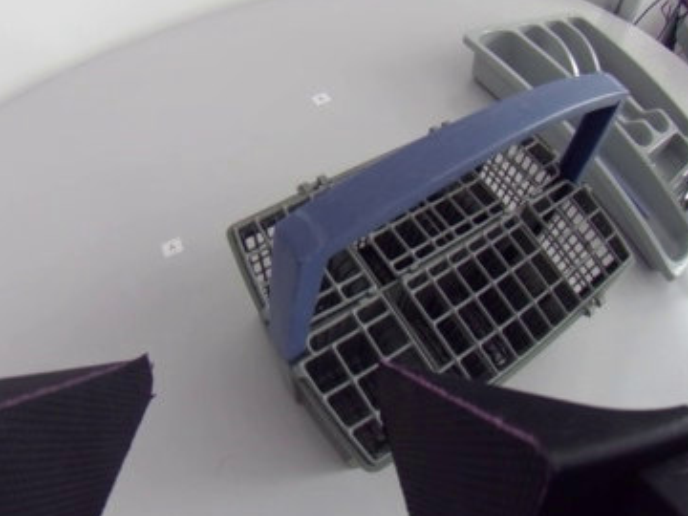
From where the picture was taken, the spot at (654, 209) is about 0.406 metres away.
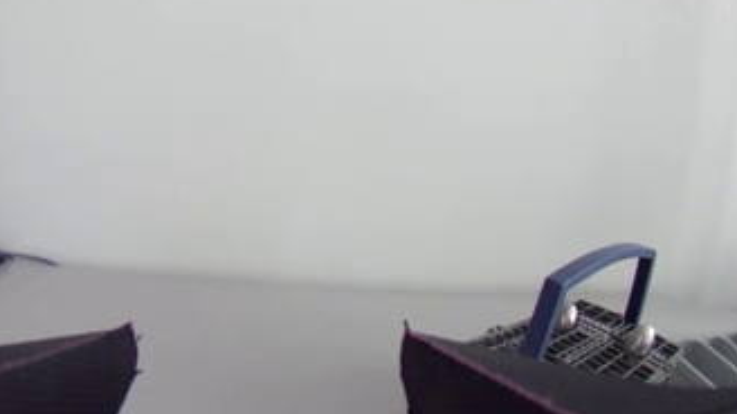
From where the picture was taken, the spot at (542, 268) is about 0.887 metres away.
